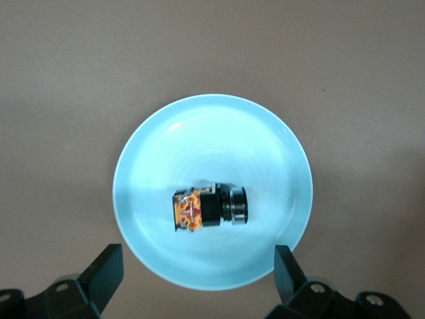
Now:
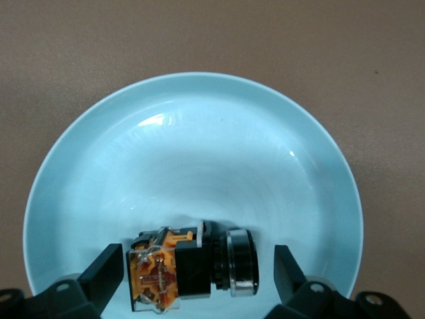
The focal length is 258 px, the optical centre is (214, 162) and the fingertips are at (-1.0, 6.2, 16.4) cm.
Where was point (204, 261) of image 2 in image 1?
[216, 203]
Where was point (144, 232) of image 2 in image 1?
[179, 190]
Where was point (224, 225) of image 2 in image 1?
[228, 185]
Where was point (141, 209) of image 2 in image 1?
[177, 175]
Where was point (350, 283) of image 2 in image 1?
[305, 218]
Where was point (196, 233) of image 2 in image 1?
[212, 188]
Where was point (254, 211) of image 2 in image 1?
[247, 176]
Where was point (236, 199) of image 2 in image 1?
[236, 169]
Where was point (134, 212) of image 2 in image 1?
[173, 177]
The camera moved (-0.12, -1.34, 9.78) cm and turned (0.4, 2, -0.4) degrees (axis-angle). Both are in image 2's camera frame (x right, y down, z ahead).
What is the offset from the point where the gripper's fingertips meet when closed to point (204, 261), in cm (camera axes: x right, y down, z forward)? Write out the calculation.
Same point in image 1: (216, 203)
Lens distortion: small
With the camera's turn undone = (216, 203) rotated by (-0.4, -2, 0.4) degrees = (207, 205)
Parallax in y = 205 - 261 = -56 px
Pixels from centre = 205 - 162 = 43 px
Depth = (focal length · move down - pixels from centre · move ahead) / parallax = (258 · (-1.34) - 43 · 9.78) / (-56) = (-345.72 - 420.54) / (-56) = -766.26 / (-56) = 13.7 cm
Right of the camera = (x - centre x) · depth / focal length = (204 - 214) · 13.7 / 258 = -0.5 cm
Down from the camera = (y - centre y) · depth / focal length = (261 - 162) · 13.7 / 258 = 5.3 cm
From the fingertips = (right, down, depth) - fingertips = (-0.5, 5.3, 13.7) - (-1.0, 6.2, 16.4) = (0.5, -0.9, -2.7) cm
If I closed now, would that point be between the fingertips? maybe
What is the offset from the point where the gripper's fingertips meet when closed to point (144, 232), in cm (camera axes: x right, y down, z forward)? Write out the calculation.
Same point in image 1: (179, 190)
Lens distortion: small
With the camera's turn undone = (179, 190) rotated by (-0.4, -2, 0.4) degrees = (170, 192)
Parallax in y = 192 - 232 = -40 px
Pixels from centre = 192 - 162 = 30 px
Depth = (focal length · move down - pixels from centre · move ahead) / parallax = (258 · (-1.34) - 30 · 9.78) / (-40) = (-345.72 - 293.4) / (-40) = -639.12 / (-40) = 16.0 cm
Right of the camera = (x - centre x) · depth / focal length = (144 - 214) · 16.0 / 258 = -4.3 cm
Down from the camera = (y - centre y) · depth / focal length = (232 - 162) · 16.0 / 258 = 4.3 cm
From the fingertips = (right, down, depth) - fingertips = (-4.3, 4.3, 16.0) - (-1.0, 6.2, 16.4) = (-3.3, -1.9, -0.4) cm
If I closed now, would that point be between the fingertips? no
